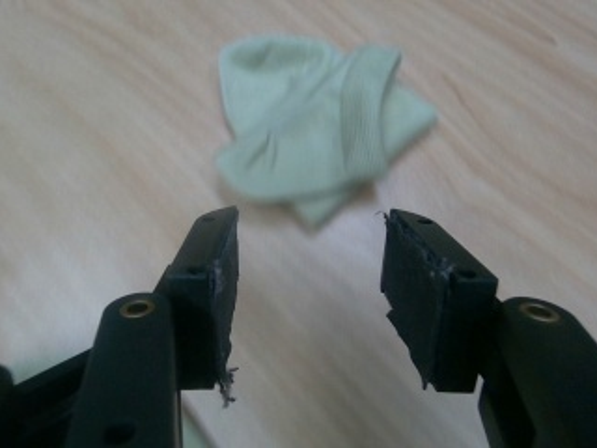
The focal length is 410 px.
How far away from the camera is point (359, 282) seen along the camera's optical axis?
0.549 ft

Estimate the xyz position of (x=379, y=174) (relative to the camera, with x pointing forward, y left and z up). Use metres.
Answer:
(0.173, -0.034, 0.021)

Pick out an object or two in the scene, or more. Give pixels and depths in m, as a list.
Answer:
- crumpled sock (316, 126): 0.182 m

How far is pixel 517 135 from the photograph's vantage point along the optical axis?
195 mm

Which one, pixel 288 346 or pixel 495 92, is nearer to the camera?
pixel 288 346

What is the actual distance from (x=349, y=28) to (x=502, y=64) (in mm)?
80

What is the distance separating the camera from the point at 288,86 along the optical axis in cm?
20.3

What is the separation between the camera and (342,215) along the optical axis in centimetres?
17.8

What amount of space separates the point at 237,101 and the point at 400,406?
0.152 meters

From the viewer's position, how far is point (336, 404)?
0.150m

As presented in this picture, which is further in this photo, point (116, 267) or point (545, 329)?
point (116, 267)

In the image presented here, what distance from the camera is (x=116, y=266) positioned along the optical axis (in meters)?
0.167

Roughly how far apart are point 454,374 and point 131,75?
20.2 cm

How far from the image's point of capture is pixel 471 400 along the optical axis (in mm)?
152

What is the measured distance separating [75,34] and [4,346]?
16.7cm

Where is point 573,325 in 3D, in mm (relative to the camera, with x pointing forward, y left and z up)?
(69, -45, -17)

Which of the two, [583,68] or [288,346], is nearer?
[288,346]

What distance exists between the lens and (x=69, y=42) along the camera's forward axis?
21.4 cm
